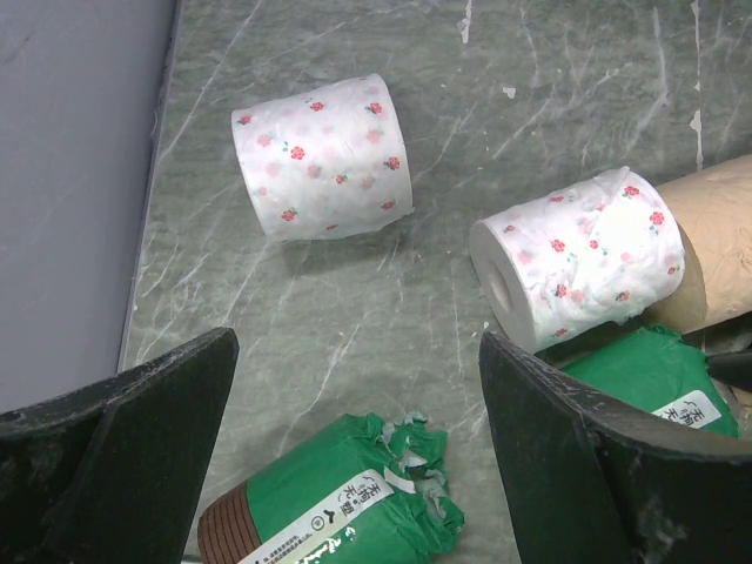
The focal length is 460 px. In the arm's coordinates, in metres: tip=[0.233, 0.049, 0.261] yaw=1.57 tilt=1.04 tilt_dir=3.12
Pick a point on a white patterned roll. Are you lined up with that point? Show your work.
White patterned roll: at (322, 158)
Where the gripper would land if lowered straight down: (374, 355)
Gap right in the image ≈ -0.037 m
Gap up in the image ≈ 0.133 m
Image right, in the arm's axes = (cos(yaw), sin(yaw)) = (cos(1.57), sin(1.57)) = (0.001, 1.000)
Image up, in the arm's axes = (-sin(yaw), cos(yaw)) = (-1.000, 0.001)
Move = gap right × image right + gap up × image up = -0.037 × (0.001, 1.000) + 0.133 × (-1.000, 0.001) = (-0.133, -0.037) m
New position = tip + move = (0.233, 0.049) + (-0.133, -0.037) = (0.100, 0.012) m
Length of the move = √((-0.133)² + (-0.037)²) = 0.138 m
Lined up (within 0.02 m)? 0.138 ≥ 0.02, so no
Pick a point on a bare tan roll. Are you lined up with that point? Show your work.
Bare tan roll: at (709, 202)
Where the gripper would land if lowered straight down: (374, 355)
Gap right in the image ≈ 0.233 m
Gap up in the image ≈ 0.104 m
Image right, in the arm's axes = (cos(yaw), sin(yaw)) = (cos(1.57), sin(1.57)) = (0.001, 1.000)
Image up, in the arm's axes = (-sin(yaw), cos(yaw)) = (-1.000, 0.001)
Move = gap right × image right + gap up × image up = 0.233 × (0.001, 1.000) + 0.104 × (-1.000, 0.001) = (-0.104, 0.233) m
New position = tip + move = (0.233, 0.049) + (-0.104, 0.233) = (0.129, 0.282) m
Length of the move = √((-0.104)² + 0.233²) = 0.255 m
Lined up (within 0.02 m)? 0.255 ≥ 0.02, so no
